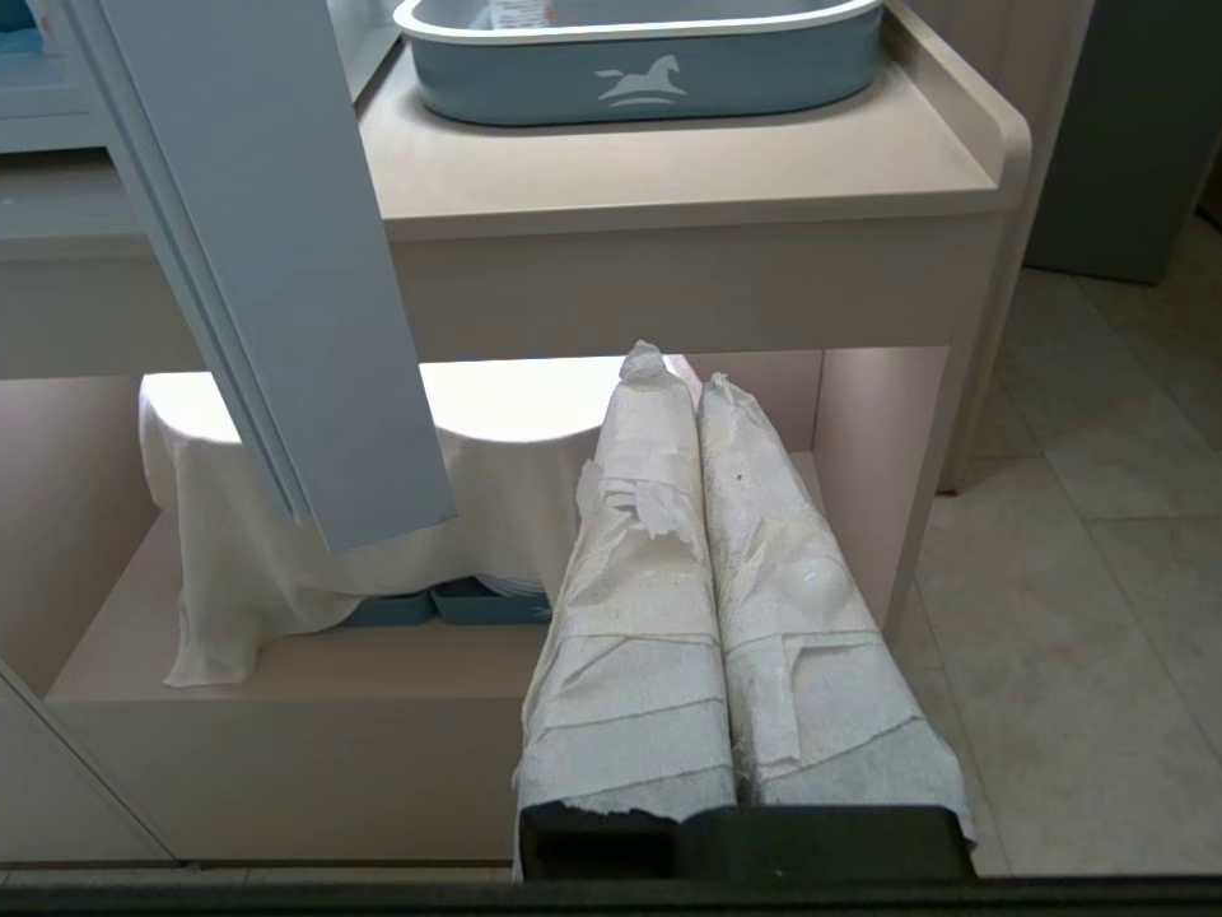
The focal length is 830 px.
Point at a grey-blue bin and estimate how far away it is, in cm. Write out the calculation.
Location: (638, 59)
Opposite edges: (415, 63), (876, 63)
Size in the image = 876 - 415 = 461 px
Real size ≈ 31.1 cm
Depth = focal length * real size / size in the image = 830 * 31.1 / 461 = 56.0 cm
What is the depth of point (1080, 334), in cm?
179.0
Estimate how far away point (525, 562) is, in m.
0.776
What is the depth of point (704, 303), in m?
0.501
